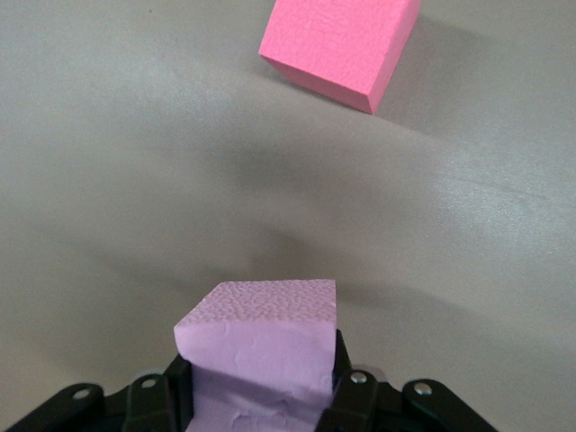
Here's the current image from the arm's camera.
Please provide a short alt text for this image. A black gripper holds a light purple block while a bright pink block rests nearby.
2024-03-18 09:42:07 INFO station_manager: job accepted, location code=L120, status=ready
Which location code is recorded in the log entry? The code is L120.
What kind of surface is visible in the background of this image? The background is a smooth, plain greyish-beige surface with soft shadows and faint reflections.
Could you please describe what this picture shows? The picture shows a pale purple block between the black jaws of a gripper at the bottom, with a vivid pink block at the top edge of the view.
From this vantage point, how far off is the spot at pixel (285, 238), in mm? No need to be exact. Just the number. 240
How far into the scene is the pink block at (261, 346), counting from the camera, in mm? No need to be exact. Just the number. 123
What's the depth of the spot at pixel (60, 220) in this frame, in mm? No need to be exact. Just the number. 291
